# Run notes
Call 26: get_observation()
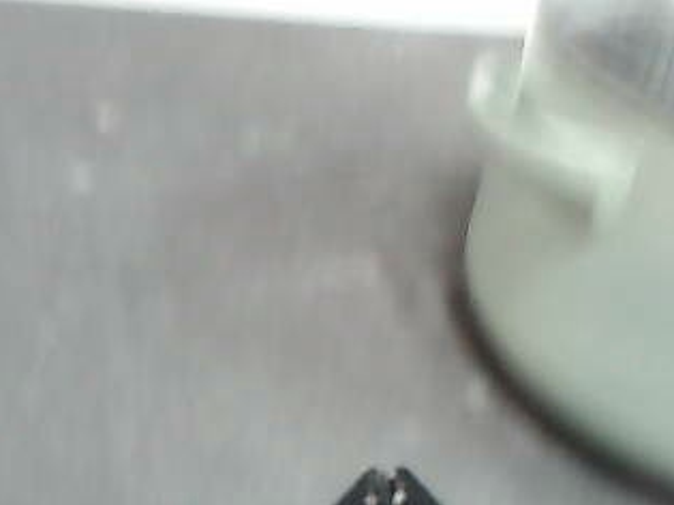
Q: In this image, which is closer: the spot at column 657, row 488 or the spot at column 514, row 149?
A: The spot at column 514, row 149.
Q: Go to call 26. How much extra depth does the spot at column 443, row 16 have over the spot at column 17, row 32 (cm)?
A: 15.8cm.
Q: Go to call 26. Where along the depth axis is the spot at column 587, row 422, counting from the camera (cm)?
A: 35.1cm.
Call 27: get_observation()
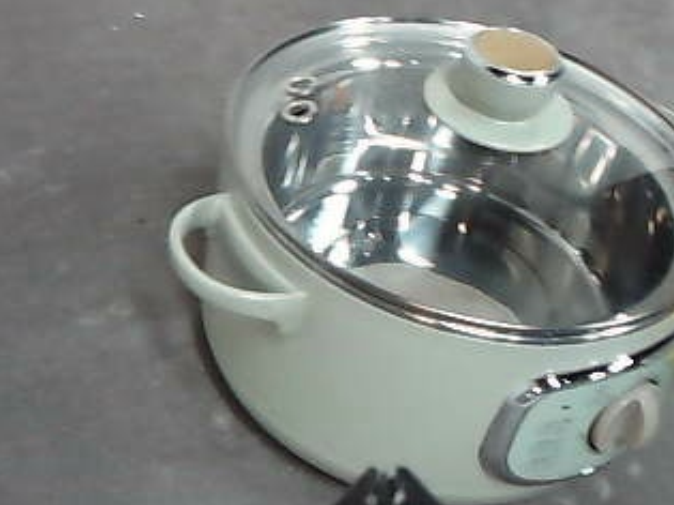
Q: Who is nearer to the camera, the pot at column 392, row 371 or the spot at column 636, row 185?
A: The pot at column 392, row 371.
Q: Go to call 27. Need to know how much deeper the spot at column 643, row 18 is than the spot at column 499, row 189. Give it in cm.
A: 35.8cm.
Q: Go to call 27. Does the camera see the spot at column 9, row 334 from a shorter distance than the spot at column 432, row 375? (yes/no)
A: No.
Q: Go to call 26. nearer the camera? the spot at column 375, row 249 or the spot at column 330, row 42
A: The spot at column 375, row 249.
